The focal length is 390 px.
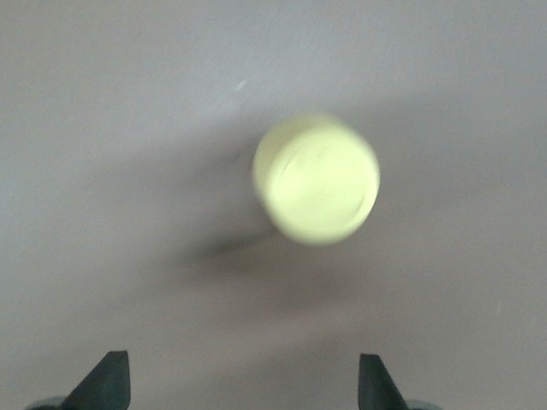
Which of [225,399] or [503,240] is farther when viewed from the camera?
[225,399]

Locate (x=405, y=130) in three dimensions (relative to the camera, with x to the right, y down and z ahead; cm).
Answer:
(9.2, -5.2, 27.4)

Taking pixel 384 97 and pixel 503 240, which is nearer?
pixel 384 97

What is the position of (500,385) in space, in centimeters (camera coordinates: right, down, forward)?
(19.0, 15.1, 31.8)

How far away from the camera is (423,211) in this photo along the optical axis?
0.286 m

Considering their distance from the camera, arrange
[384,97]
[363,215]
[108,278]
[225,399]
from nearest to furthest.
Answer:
[363,215] < [384,97] < [108,278] < [225,399]

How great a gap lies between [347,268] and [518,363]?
169mm

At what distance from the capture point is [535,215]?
289mm

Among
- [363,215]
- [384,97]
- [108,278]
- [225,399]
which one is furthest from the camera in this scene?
[225,399]

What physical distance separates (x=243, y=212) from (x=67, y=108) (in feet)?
0.454

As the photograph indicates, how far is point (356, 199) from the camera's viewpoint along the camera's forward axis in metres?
0.195

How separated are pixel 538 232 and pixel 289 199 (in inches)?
8.52

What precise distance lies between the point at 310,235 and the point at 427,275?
5.57 inches

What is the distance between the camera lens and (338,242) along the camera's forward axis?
0.289 m

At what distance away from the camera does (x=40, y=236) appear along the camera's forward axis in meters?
0.283

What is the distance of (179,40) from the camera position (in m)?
0.259

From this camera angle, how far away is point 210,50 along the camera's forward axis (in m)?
0.261

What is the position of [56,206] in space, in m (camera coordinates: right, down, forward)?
(-0.156, 0.001, 0.279)

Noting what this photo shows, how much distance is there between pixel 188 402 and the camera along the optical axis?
1.030 ft

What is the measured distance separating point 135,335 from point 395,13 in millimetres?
299

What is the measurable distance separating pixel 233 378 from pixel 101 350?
107 millimetres

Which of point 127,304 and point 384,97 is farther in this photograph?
point 127,304

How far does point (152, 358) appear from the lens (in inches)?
12.00
